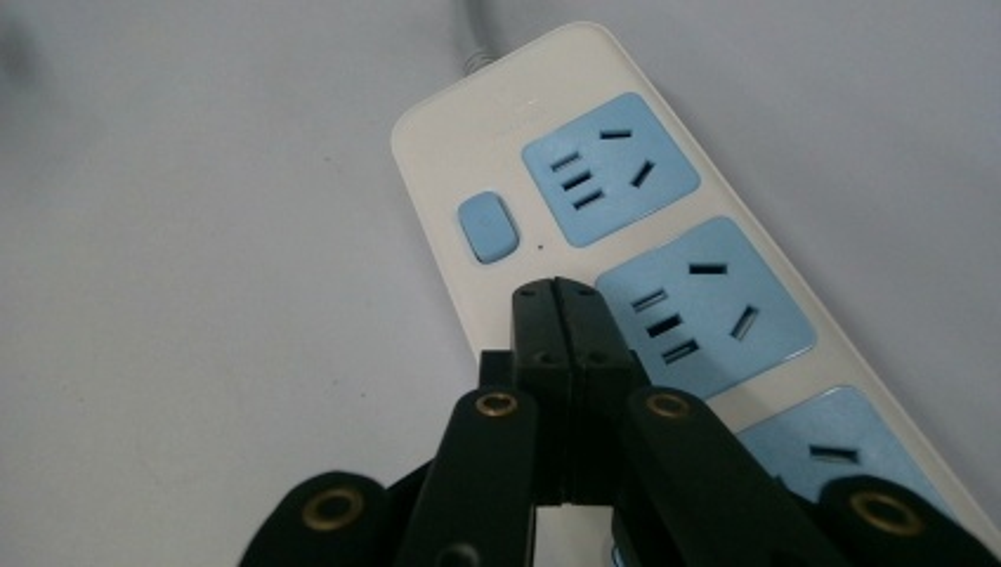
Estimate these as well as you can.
Input: what is distance of the strip at (x=496, y=107) to the camera
a. 3 in
b. 11 in
c. 22 in
d. 6 in
Output: d
Input: Find the depth of the blue switch button at (x=489, y=225).
a. 9 in
b. 5 in
Output: b
